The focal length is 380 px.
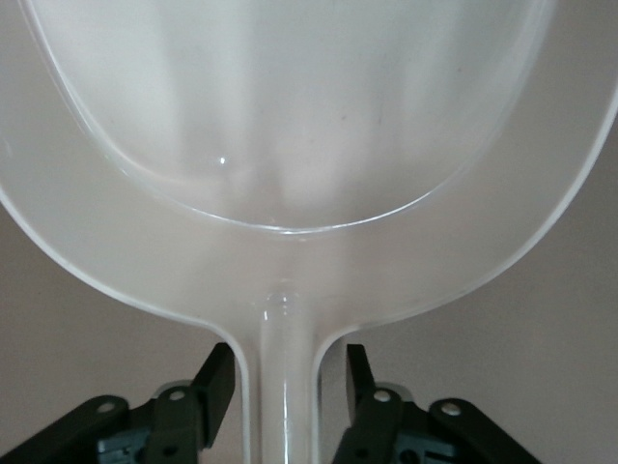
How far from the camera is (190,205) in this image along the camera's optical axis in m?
0.182

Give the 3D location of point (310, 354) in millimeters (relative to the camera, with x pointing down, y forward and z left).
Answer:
(46, 146, 1)

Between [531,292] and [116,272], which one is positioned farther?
[531,292]

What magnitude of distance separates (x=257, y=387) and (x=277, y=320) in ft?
0.087

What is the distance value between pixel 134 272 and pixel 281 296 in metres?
0.059

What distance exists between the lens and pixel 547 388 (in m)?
0.223

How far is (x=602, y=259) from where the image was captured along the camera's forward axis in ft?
0.620

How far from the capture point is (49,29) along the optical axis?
152 millimetres

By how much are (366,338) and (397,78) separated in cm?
13.7

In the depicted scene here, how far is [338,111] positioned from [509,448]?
0.447 feet

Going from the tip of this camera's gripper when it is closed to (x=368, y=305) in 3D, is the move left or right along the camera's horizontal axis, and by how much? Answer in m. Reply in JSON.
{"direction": "right", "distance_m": 0.033}

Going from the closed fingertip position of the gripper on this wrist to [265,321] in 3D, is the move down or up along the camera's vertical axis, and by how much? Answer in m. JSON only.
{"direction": "up", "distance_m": 0.028}

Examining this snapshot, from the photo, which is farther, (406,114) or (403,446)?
(406,114)

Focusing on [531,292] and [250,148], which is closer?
[250,148]

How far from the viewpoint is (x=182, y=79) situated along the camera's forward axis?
16.3cm

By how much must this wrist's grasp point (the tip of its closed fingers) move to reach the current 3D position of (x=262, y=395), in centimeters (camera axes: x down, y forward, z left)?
(-0.2, -2.3, 0.9)

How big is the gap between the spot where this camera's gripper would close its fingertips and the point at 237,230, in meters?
0.073

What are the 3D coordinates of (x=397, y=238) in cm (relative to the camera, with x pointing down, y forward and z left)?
(0.1, 17.1, -3.9)

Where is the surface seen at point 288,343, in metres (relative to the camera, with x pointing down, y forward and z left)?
(0.042, 0.148, 0.009)

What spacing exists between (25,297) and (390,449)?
21.8 cm

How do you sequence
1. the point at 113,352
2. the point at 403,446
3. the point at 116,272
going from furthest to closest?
1. the point at 113,352
2. the point at 116,272
3. the point at 403,446

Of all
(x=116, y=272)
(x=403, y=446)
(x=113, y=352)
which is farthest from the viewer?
(x=113, y=352)

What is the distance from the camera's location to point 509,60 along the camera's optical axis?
0.499 feet

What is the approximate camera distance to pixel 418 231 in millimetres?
168

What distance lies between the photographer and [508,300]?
0.657ft

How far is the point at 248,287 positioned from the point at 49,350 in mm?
152

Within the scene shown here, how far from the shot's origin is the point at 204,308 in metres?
0.143
